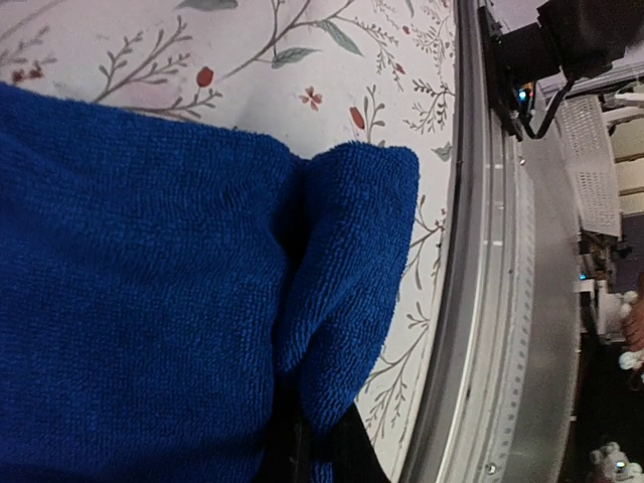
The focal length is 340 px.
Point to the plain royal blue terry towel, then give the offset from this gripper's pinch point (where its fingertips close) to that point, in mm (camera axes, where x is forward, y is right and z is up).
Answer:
[131, 302], offset (-28, -41, 38)

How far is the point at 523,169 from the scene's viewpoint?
1.000 feet

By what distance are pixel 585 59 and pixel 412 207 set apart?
0.310 meters

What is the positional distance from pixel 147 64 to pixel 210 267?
6.6 centimetres

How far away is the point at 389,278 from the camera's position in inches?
3.36

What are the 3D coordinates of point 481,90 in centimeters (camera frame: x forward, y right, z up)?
(25.3, 13.9, 12.5)

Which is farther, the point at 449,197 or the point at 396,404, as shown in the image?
the point at 449,197

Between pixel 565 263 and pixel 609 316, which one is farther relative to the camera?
pixel 609 316

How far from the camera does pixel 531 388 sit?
0.270 m

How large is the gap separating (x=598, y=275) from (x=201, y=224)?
92.0 cm

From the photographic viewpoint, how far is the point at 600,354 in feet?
2.128

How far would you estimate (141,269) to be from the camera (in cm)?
6.7

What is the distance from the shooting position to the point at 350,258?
0.077m

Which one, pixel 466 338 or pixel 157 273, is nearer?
pixel 157 273

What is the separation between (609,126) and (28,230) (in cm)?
75.3

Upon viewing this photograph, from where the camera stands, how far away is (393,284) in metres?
0.087

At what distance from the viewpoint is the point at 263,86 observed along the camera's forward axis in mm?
113

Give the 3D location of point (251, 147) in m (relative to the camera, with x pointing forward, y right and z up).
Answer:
(0.082, -0.017, 0.022)
